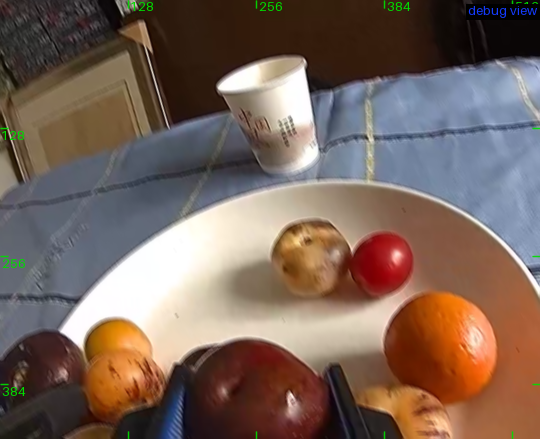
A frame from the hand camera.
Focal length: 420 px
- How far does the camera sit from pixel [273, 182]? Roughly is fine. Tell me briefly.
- Approximately 0.35 metres.
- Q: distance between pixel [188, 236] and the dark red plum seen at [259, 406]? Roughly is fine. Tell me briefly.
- Close to 0.18 metres.
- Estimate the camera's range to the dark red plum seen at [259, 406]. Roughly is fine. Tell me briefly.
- Depth: 0.10 metres.
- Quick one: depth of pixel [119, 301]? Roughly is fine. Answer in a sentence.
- It's 0.24 metres away.
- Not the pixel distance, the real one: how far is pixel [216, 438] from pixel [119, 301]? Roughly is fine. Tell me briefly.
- Best guess: 0.17 metres.
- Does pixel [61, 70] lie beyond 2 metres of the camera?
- No.
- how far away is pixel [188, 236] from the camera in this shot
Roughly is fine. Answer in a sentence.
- Its depth is about 0.27 metres.
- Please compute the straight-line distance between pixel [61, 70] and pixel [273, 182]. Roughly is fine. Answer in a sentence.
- I'd say 1.18 metres.
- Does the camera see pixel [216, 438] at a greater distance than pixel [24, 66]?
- No.
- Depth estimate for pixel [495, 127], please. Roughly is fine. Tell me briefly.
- Somewhere near 0.32 metres.
